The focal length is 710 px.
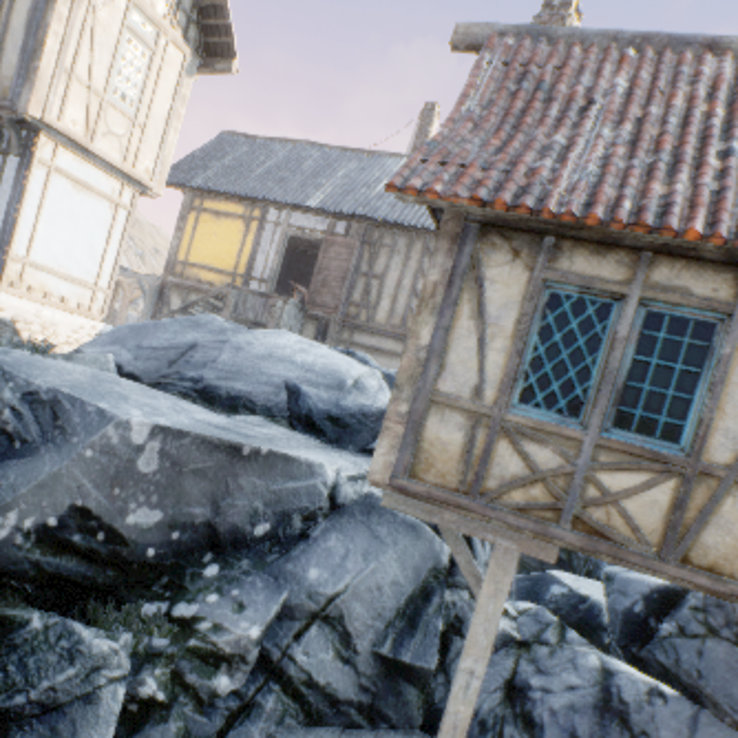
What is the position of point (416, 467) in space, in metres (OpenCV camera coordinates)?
(0.44, 1.04, 7.56)

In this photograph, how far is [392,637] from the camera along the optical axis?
8.63 meters

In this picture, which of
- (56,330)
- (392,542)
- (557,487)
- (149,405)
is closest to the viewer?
(557,487)

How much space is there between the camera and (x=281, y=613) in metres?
7.92

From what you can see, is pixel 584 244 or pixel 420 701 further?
pixel 420 701

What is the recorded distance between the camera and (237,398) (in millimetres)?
9663

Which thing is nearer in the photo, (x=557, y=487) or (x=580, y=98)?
(x=557, y=487)

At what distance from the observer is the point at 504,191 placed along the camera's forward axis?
7.34 m

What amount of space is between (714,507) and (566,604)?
5411mm

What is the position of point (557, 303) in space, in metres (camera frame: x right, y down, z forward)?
(1.78, -0.62, 7.47)

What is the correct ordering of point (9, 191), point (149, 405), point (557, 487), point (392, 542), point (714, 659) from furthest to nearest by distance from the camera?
point (9, 191) > point (714, 659) > point (392, 542) > point (149, 405) > point (557, 487)

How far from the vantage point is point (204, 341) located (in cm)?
1061

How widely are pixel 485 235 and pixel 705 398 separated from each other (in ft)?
8.36

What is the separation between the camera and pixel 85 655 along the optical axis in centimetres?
651

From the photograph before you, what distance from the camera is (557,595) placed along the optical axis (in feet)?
39.6

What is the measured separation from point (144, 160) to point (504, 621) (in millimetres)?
10941

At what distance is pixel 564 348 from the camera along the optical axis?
741 cm

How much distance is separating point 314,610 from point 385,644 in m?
1.13

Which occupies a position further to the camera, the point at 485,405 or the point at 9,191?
the point at 9,191

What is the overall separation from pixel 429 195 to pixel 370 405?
3.48 meters

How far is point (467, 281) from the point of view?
7.68m

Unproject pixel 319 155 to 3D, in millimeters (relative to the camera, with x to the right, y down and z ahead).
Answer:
(-1800, -6946, 23641)

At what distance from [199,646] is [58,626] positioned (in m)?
1.56
